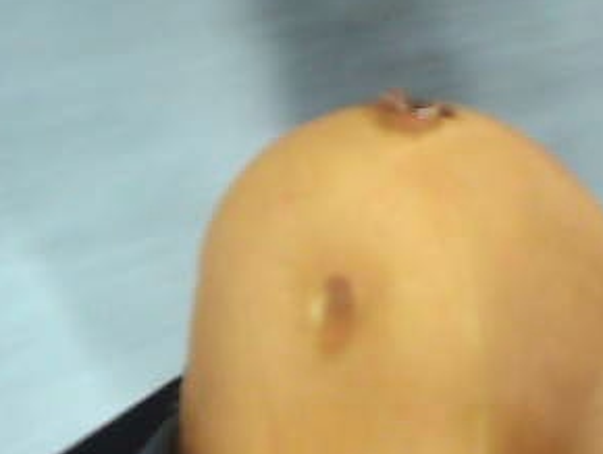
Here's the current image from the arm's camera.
nearer of the point at (562, 117) and the potato at (425, 409) - The potato at (425, 409).
proximity winner the point at (127, 40) vs the point at (554, 244) - The point at (554, 244).
camera proximity the point at (560, 450) vs the point at (194, 132) - The point at (560, 450).
Euclidean distance the point at (194, 132) to the potato at (425, 409) - 10.5 centimetres.
the point at (82, 32) camera range - 17.4 centimetres.
dist the point at (554, 244) to the point at (127, 40) - 10.6 centimetres.
Distance (the point at (560, 450), the point at (562, 117)) - 8.3 centimetres.
